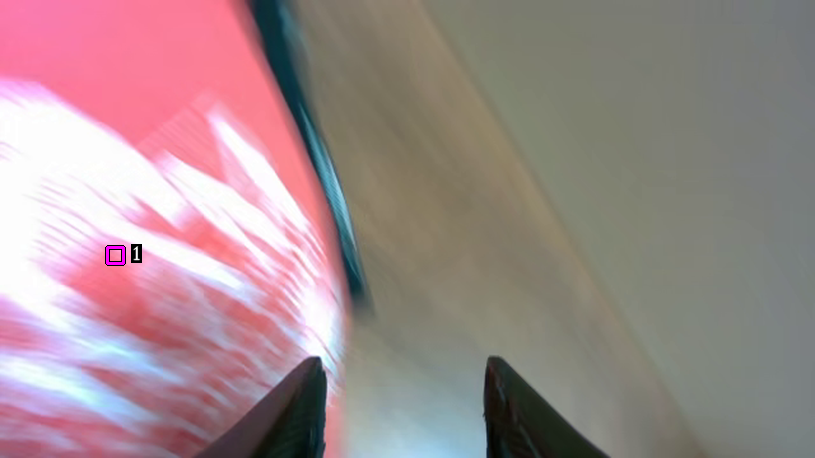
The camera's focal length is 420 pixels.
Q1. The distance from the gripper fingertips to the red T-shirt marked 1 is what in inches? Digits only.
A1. 7.5

